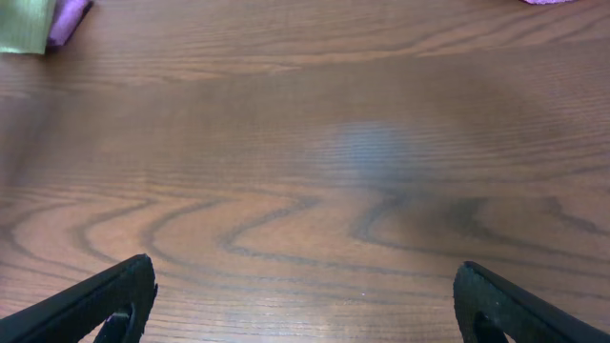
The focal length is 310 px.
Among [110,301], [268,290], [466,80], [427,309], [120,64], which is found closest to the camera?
[110,301]

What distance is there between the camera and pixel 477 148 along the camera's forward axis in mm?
308

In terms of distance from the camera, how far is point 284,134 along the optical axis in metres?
0.362

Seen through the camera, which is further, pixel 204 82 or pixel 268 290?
pixel 204 82

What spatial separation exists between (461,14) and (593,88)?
0.163 meters

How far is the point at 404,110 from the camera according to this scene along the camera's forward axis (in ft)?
1.124

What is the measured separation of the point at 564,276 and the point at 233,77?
0.409 metres

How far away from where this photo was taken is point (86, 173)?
1.319ft

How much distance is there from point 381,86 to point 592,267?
25.4cm

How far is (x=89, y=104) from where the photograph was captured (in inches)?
18.04

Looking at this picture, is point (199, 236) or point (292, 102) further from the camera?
point (292, 102)

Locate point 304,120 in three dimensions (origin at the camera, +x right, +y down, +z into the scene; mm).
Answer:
(3, -58, 365)

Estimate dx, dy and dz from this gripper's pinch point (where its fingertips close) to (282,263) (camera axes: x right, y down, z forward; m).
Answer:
(-0.019, 0.056, 0.206)

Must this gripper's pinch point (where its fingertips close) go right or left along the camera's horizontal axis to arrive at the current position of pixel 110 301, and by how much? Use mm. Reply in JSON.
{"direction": "left", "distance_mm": 47}

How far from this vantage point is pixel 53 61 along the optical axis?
20.57 inches

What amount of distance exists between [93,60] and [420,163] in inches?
20.72

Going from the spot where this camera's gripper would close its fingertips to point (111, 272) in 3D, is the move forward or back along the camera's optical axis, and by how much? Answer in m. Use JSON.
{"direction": "back", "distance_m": 0.018}

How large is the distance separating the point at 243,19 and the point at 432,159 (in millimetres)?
344

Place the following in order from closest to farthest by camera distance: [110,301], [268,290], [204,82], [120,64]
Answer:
[110,301]
[268,290]
[204,82]
[120,64]

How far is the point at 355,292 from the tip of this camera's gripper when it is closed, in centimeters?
20.3

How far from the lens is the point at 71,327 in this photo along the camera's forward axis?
2.49 inches

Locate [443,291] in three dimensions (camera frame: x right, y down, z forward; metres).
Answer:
(0.121, 0.103, 0.263)

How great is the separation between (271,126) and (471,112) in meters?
0.221

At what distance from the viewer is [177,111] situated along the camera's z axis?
413mm

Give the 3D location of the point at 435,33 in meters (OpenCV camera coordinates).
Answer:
(0.164, -0.168, 0.379)

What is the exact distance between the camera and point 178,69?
0.448m

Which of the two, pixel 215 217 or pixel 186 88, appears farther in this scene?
pixel 186 88
